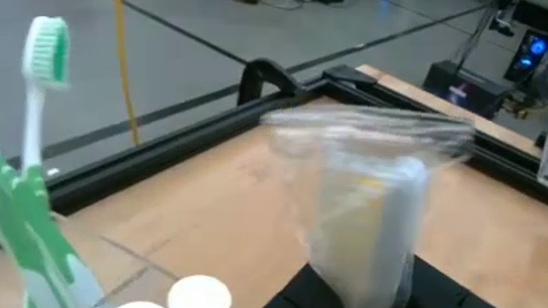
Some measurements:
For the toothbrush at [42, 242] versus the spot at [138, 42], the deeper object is the spot at [138, 42].
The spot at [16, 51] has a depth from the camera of 7.6 feet.
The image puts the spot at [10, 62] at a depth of 7.3 feet.
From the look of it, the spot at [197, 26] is 10.5 feet from the camera.
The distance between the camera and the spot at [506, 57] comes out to 13.7 feet.
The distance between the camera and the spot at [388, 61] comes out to 11.4 feet.
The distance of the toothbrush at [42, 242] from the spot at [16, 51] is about 8.2 feet.
